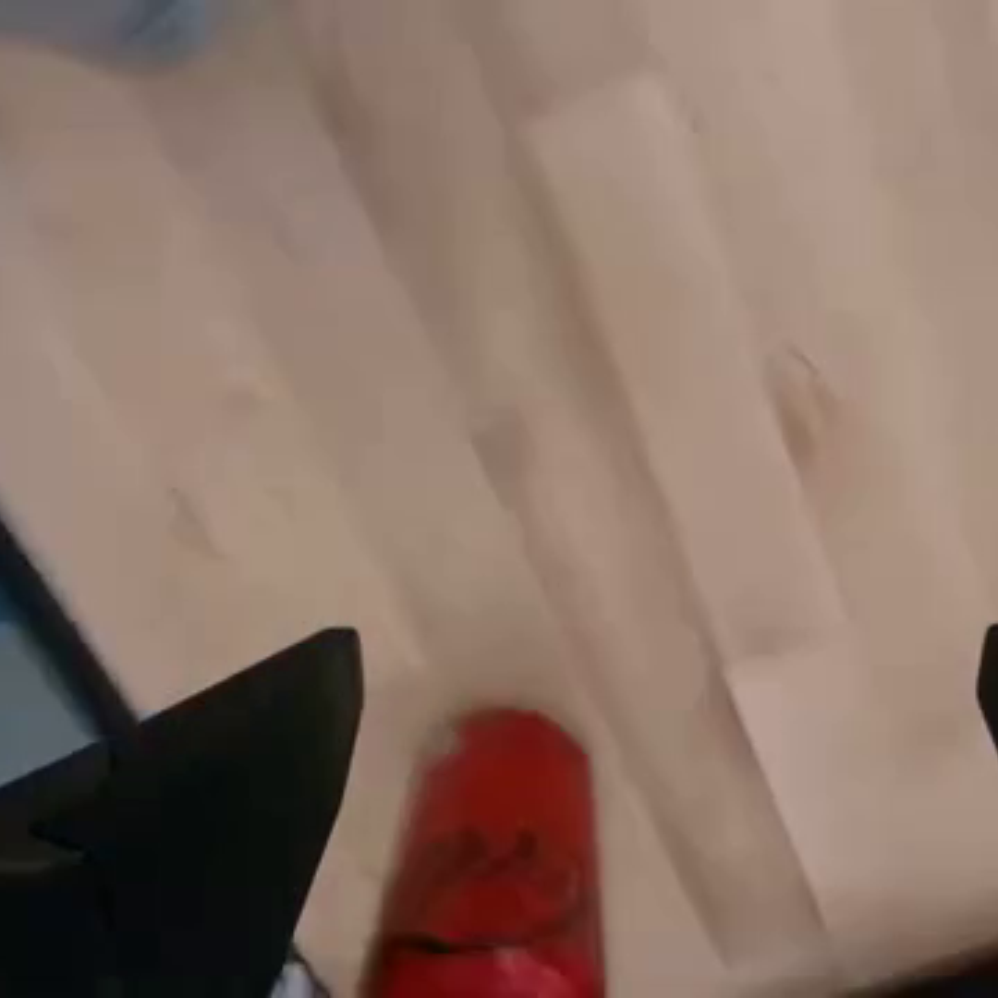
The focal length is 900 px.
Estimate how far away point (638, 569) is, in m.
0.29
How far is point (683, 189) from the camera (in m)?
0.26
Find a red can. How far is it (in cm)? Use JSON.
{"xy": [489, 905], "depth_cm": 21.4}
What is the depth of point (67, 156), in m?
0.25
